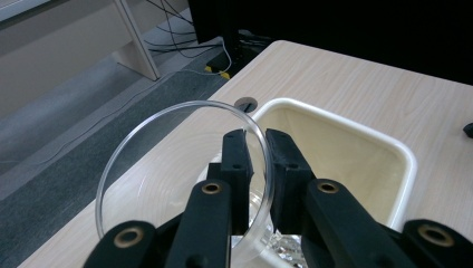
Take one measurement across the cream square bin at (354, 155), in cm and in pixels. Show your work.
Real span ≈ 15.1 cm
Opposite edges: (277, 99), (408, 196)
Span in pixels = √((408 − 277)² + (196 − 99)²) = 163 px
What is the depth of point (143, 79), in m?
1.805
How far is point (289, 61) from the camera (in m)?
0.572
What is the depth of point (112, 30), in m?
1.413
